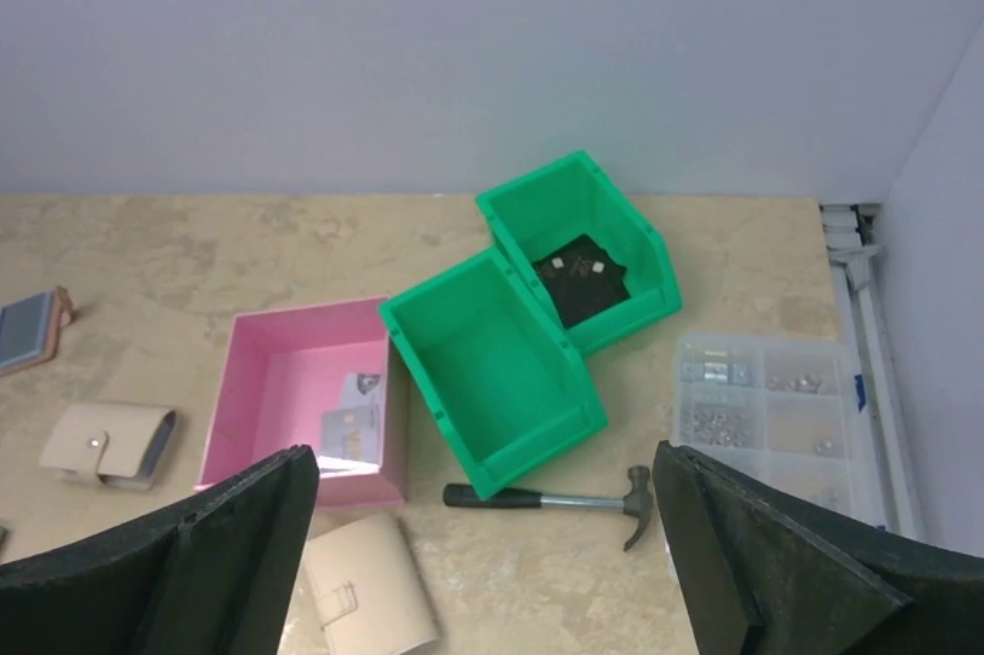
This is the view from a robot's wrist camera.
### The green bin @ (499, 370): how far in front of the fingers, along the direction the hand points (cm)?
Along where the gripper points, the separation between its tips and the green bin @ (499, 370) is 31.3cm.

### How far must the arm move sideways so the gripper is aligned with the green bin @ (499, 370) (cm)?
Compared with the fingertips, the green bin @ (499, 370) sits off to the side by 1.2cm to the right.

